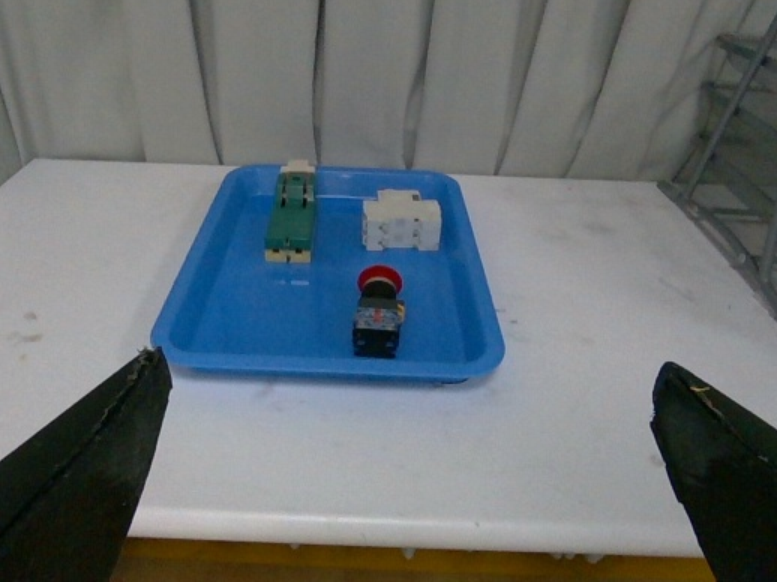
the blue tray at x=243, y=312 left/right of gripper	left
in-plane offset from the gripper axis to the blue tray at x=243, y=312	9.8 centimetres to the left and 24.9 centimetres down
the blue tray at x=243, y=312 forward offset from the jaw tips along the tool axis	33.4 centimetres
